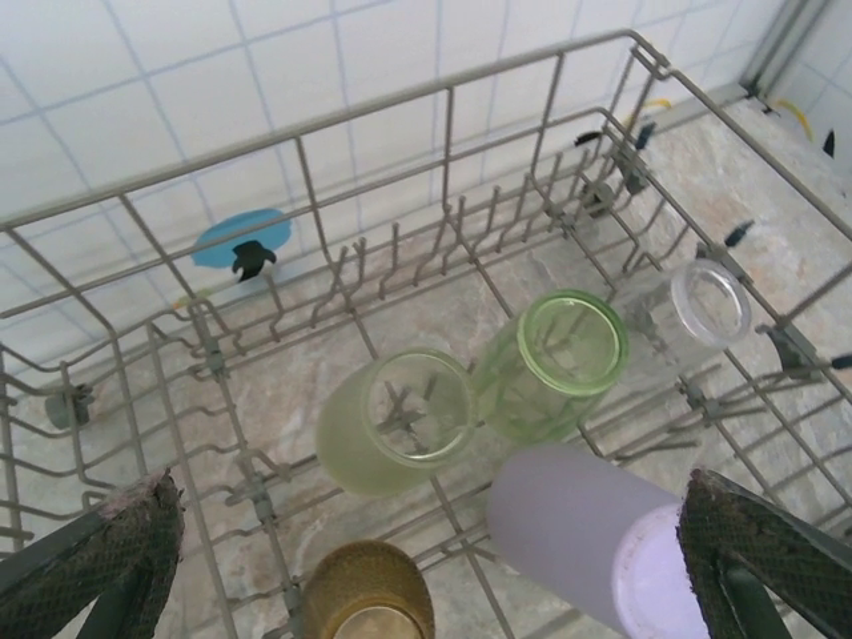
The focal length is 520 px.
Approaching the amber cup at (366, 593) to sweep it apart from the lilac cup at (586, 530): come at it from the right or left, in camera terms?
Options: left | right
right
Suppose the amber cup at (366, 593) slid a tiny bit right within the picture. Would its on-screen distance from the lilac cup at (586, 530) grow?
Options: no | yes
no
